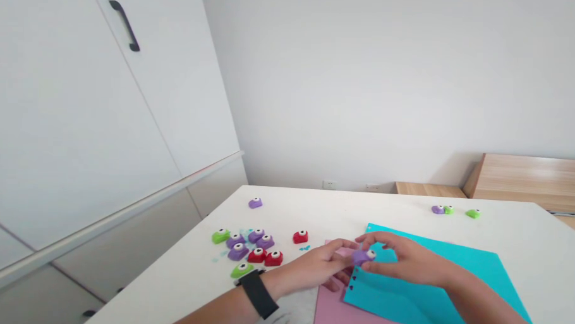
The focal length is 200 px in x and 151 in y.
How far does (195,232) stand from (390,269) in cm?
46.2

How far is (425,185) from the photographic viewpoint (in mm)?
1047

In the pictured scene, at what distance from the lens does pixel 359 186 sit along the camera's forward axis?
1.238 metres

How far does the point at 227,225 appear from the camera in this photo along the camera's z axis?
574 millimetres

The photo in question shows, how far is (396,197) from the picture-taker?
1.827ft

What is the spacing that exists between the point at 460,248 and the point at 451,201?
0.202m

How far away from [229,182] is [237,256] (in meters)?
0.744

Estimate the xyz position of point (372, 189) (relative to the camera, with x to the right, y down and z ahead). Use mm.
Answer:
(534, 235, 1178)

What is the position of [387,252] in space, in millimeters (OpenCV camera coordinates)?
(154, 194, 285)

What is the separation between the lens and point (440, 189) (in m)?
0.994

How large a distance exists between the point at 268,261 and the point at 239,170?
2.764 feet

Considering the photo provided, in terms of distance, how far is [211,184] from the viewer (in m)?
1.060

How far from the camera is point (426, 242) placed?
0.389 metres

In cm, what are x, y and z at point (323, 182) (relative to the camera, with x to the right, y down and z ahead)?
(24.1, 18.4, 135.8)

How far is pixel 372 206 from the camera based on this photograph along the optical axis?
54.4 centimetres

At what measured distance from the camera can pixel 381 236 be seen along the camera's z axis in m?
0.302
